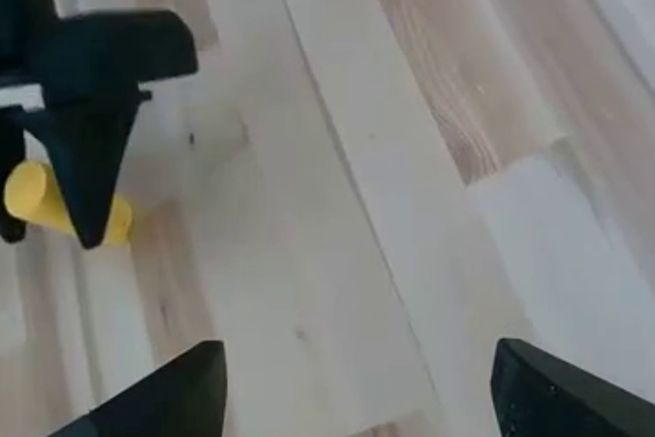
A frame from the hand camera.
How far away does the yellow cylinder at (35, 204) sit from the point where this was shot? Report lengths in cm. Answer: Estimated at 28.3 centimeters.
how much left or right till im lined up with the yellow cylinder at (35, 204)
Report lengths in cm. Answer: 14.1 centimeters left to line up with the yellow cylinder at (35, 204).
